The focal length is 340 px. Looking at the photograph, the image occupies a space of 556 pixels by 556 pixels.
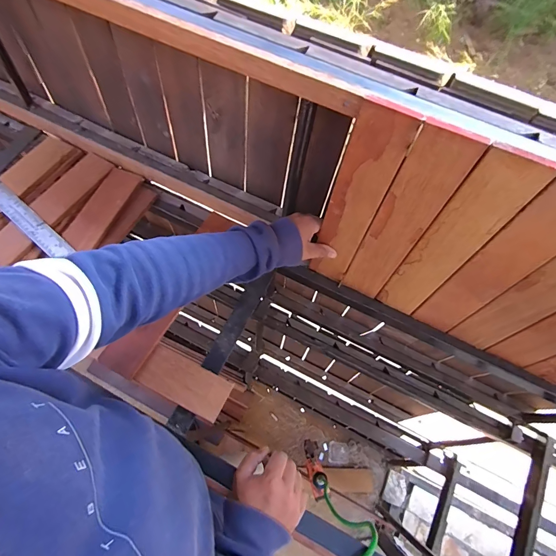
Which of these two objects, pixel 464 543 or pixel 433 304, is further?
pixel 464 543

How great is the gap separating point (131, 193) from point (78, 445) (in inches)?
20.20

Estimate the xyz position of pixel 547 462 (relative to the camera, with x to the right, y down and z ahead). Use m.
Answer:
(0.585, 0.401, 0.728)

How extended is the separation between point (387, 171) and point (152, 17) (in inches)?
13.07

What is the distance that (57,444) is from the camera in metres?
0.238

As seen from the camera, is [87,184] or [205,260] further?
[87,184]

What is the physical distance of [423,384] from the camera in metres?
0.793

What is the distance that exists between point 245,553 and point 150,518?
0.697ft

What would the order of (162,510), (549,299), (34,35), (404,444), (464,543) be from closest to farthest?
(162,510) → (549,299) → (34,35) → (404,444) → (464,543)

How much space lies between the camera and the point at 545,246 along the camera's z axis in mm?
382

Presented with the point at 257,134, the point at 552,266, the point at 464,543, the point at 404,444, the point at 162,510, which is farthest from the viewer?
the point at 464,543

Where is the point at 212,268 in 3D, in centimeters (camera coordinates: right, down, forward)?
(-8.5, -1.3, 43.3)

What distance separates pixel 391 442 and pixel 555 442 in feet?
1.430

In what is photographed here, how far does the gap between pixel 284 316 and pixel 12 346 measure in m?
0.621

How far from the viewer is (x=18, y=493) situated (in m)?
0.197

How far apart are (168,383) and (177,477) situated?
19.7 centimetres

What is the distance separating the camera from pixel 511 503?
95.3 centimetres

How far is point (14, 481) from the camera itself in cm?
20.0

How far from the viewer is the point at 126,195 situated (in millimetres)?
653

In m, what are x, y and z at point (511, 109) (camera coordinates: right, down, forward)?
(0.249, -0.180, 0.358)

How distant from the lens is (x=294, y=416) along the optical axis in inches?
51.28

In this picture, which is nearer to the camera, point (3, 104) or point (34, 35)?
point (34, 35)

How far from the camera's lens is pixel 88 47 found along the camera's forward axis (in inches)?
24.77
